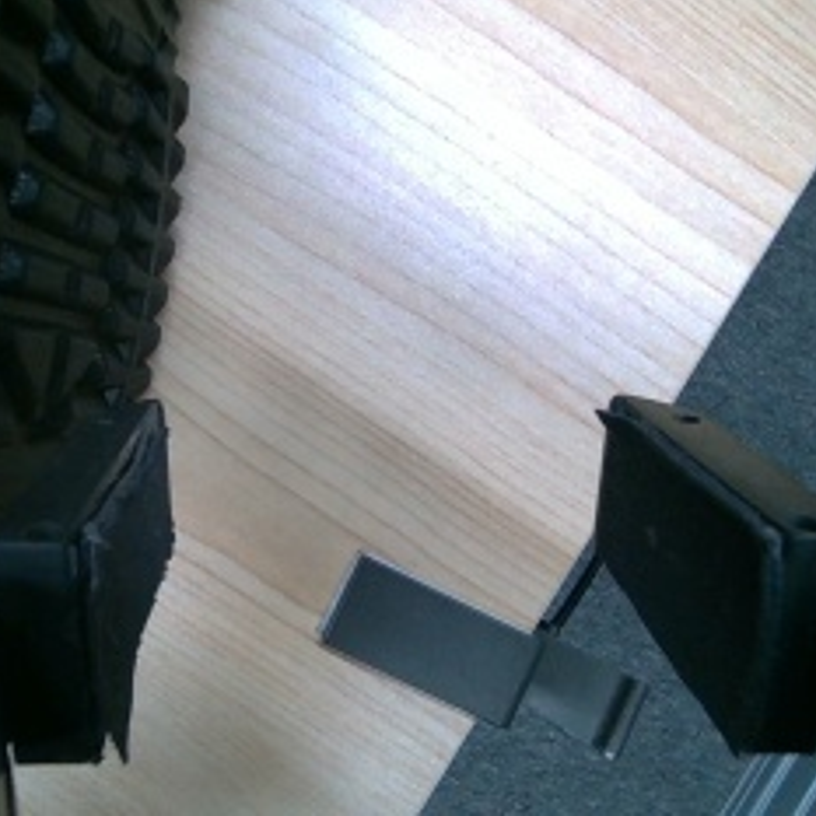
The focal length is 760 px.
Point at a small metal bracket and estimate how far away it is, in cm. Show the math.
Position in the image: (400, 628)
Edge pixels: (464, 710), (498, 621)
Apparent size = sqrt((498 - 464)**2 + (710 - 621)**2) = 95 px
Real size ~ 2.0 cm
Distance = focal length * real size / apparent size = 760 * 2.0 / 95 = 16.0 cm
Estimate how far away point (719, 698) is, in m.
0.076
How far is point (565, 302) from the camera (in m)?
0.171
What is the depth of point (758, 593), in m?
0.069
